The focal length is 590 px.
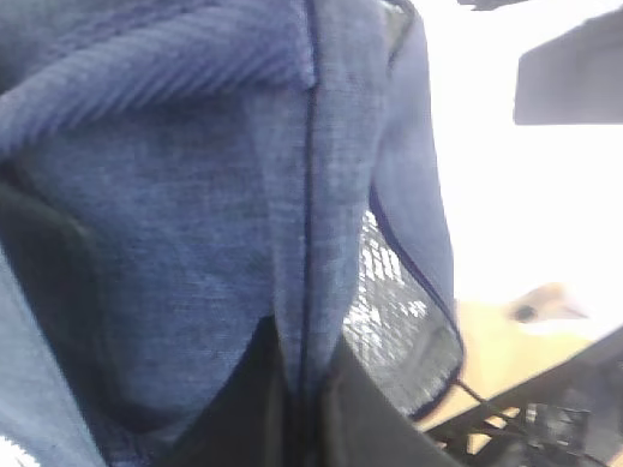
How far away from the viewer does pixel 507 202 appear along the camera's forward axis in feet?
1.679

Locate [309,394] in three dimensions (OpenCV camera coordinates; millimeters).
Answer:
(0, 26, 99)

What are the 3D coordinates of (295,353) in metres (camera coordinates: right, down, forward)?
(-0.003, 0.019, 0.096)

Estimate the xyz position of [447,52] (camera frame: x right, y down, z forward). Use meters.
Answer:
(0.099, -0.133, 0.432)

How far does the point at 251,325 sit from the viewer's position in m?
0.113

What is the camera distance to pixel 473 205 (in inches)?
19.29

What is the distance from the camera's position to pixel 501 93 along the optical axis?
473mm

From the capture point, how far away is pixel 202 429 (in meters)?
0.079

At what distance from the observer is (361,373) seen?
94mm

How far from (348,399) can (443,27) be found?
0.389 metres

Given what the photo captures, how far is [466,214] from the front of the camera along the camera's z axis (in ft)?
1.600

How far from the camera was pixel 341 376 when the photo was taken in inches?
3.66

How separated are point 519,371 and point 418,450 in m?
0.543

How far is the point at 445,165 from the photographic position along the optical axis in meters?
0.462
